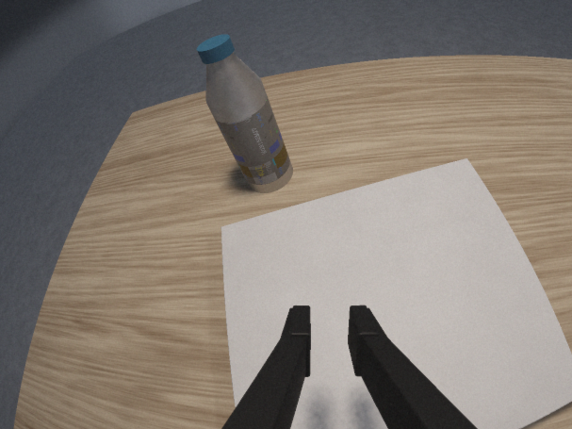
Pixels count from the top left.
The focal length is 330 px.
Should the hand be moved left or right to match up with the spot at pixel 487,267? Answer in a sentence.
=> It's right for the spot at pixel 487,267.
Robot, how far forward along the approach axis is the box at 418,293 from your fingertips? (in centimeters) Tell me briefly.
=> Estimated 9.6 centimetres.
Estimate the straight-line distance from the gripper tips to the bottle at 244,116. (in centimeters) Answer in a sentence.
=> It measures 20.8 centimetres.
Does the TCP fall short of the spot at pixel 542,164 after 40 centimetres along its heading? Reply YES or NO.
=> NO.
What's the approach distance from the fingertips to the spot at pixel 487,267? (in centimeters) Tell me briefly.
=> Roughly 9.6 centimetres.
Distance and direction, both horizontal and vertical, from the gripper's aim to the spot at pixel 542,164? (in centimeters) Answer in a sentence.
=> The offset is 25.6 centimetres right and 8.6 centimetres up.
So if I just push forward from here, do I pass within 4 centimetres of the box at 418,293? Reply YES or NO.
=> NO.
